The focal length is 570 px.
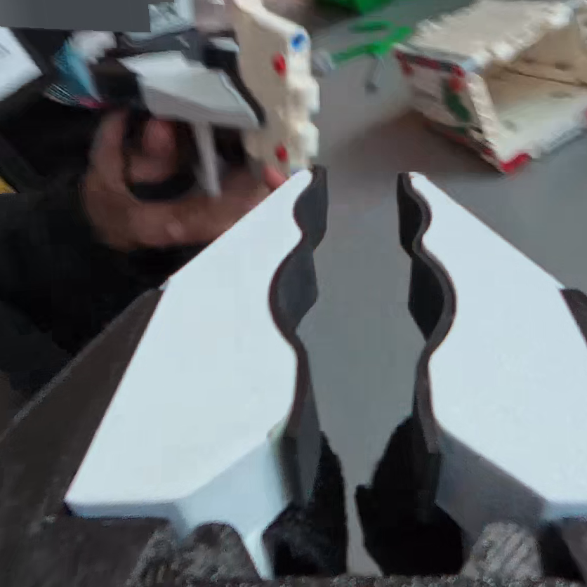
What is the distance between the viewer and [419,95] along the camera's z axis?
1.115 ft

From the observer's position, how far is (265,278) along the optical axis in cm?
9.9

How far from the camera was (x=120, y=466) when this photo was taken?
0.073 m

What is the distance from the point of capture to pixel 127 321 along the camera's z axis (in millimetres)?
94

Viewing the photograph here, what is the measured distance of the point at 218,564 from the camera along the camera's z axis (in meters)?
0.062

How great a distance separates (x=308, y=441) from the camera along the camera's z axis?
0.270 feet

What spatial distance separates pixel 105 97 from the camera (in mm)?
255
